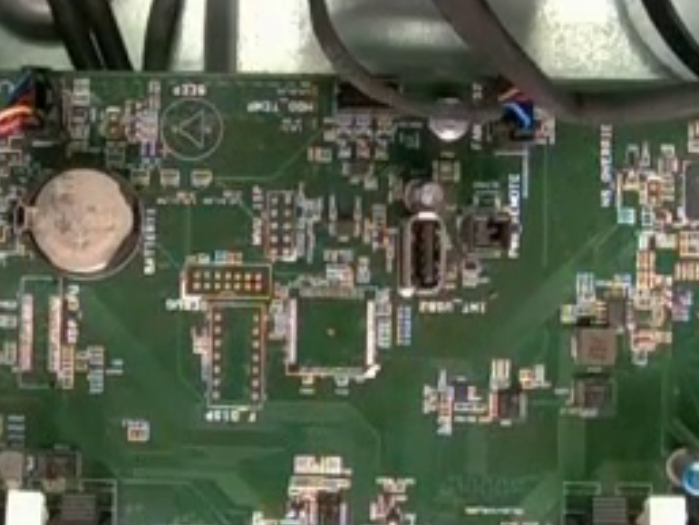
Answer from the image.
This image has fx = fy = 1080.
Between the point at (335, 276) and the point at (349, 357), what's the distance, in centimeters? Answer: 1.6 cm
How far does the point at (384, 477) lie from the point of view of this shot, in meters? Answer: 0.210 m
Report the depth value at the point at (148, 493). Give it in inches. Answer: 8.2 in
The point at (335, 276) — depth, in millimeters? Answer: 211 mm
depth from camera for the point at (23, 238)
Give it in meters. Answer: 0.205 m
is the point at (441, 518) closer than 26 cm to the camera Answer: yes
